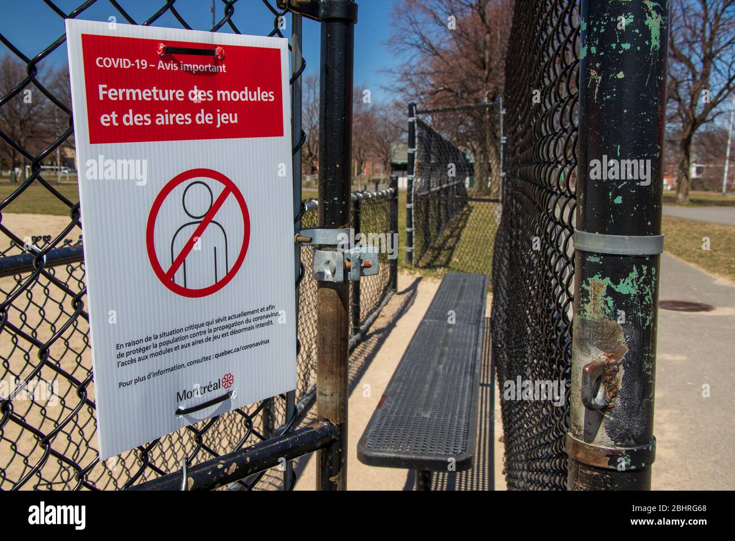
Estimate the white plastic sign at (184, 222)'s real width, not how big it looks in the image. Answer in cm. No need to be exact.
22 cm.

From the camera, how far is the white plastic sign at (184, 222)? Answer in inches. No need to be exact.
34 in.

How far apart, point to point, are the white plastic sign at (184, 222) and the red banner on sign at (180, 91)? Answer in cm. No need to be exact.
13 cm.

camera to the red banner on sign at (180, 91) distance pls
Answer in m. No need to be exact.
0.85 m.

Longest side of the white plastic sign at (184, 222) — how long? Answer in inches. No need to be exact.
16 in.

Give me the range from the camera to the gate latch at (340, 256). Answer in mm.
980 mm.

